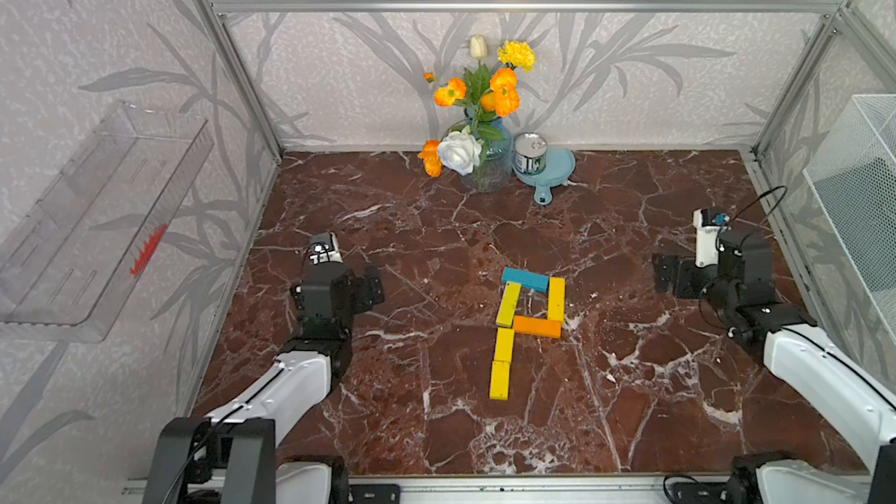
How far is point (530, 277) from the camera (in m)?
1.005
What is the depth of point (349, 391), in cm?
86.8
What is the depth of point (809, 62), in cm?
105.2
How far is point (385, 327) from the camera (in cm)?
94.3
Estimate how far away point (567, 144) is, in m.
1.253
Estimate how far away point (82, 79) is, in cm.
70.5
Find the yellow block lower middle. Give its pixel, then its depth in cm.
(505, 336), 91.7 cm
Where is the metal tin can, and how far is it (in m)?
(531, 149), 1.162 m
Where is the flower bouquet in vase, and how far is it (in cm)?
(477, 150), 84.8 cm
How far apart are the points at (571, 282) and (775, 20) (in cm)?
66.2
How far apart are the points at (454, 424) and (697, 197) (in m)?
0.707
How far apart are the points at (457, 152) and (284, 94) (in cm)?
53.5
